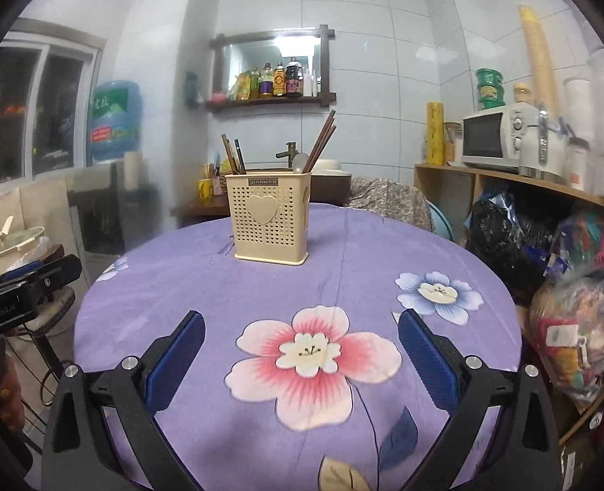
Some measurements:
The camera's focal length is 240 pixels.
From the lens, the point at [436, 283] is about 340 mm away.
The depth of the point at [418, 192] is 937 mm.
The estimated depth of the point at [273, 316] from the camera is 278 mm.
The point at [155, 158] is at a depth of 981 mm.
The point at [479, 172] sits 685 mm from the camera.
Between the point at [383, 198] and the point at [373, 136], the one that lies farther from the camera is the point at [373, 136].
